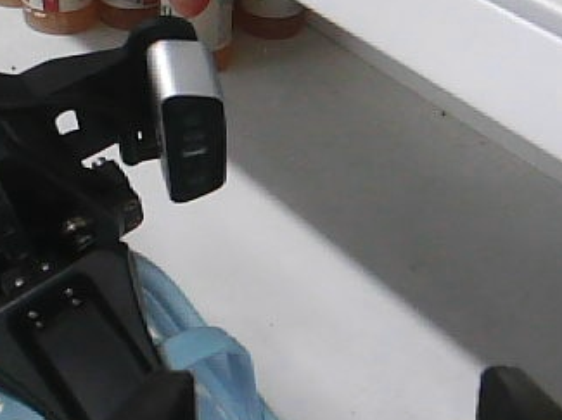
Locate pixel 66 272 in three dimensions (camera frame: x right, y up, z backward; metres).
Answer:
(-0.062, -0.018, -0.252)

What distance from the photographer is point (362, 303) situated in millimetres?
558

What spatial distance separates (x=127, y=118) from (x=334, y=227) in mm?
329

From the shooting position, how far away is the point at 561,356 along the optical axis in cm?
53.7

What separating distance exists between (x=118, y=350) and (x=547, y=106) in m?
0.14

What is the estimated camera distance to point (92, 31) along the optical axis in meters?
0.80

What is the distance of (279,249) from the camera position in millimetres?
591

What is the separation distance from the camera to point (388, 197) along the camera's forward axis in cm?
65.2

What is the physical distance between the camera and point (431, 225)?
24.82 inches

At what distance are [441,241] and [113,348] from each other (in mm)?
397

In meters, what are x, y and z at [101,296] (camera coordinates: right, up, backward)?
(-0.053, -0.026, -0.258)

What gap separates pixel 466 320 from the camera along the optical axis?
55.4 cm

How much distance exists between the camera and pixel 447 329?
1.794 ft

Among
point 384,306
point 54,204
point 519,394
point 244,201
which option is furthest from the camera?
point 244,201

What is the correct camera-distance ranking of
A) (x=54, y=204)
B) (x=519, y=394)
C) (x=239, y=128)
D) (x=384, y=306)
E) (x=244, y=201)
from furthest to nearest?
1. (x=239, y=128)
2. (x=244, y=201)
3. (x=384, y=306)
4. (x=54, y=204)
5. (x=519, y=394)

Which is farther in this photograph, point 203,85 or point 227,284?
point 227,284

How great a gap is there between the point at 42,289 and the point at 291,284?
327 mm

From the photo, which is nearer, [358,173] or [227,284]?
[227,284]

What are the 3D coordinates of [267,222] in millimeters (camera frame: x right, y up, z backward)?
(-10, -9, -615)

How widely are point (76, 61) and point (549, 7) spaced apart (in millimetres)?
156

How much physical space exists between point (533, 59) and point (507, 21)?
13 millimetres

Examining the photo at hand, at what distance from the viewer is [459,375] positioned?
516mm

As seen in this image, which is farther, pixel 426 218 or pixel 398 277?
pixel 426 218
